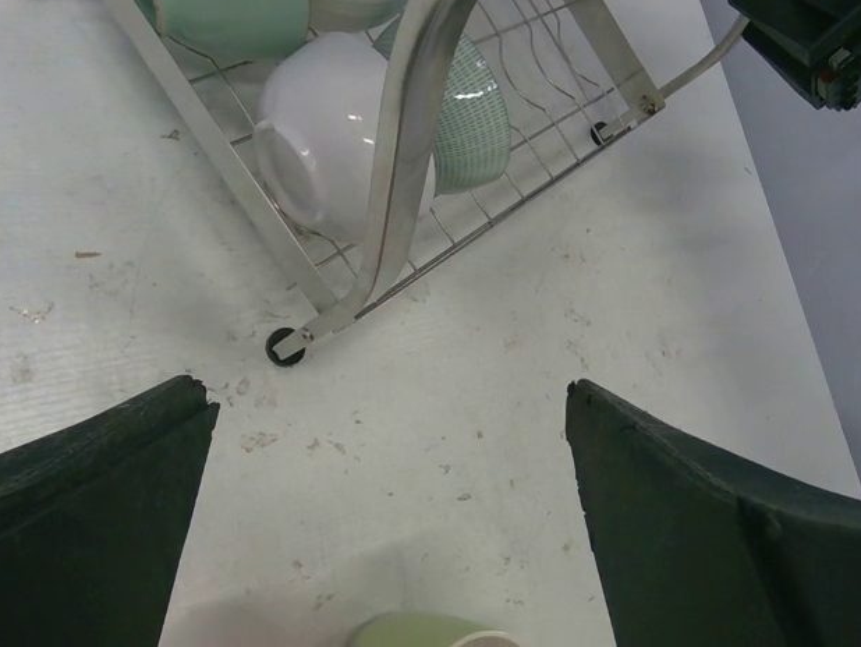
Question: How close are the fingertips to the white bowl at (x=328, y=152), distance-wise? Roughly is fine. Say it as you would aloud.
Answer: seven inches

Question: How close are the fingertips to the mint bowl at (x=472, y=109), distance-wise? Roughly is fine. Say it as you would aloud.
Answer: nine inches

